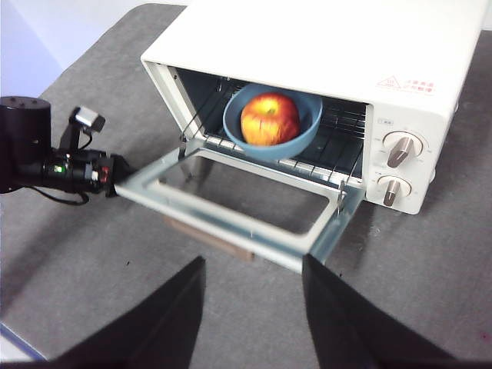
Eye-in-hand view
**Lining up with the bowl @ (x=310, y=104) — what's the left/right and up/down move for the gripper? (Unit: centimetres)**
6.7 to the right and 1.2 up

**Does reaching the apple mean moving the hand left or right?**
right

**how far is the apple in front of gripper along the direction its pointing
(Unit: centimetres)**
28.8

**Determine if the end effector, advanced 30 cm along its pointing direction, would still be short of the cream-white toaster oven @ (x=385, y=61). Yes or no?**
No

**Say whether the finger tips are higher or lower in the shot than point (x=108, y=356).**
Higher

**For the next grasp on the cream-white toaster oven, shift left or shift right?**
right

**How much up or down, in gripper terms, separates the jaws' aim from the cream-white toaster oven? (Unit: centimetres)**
6.0 up

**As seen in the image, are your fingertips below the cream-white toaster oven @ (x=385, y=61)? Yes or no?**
Yes

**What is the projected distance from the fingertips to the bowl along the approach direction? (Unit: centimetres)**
30.3

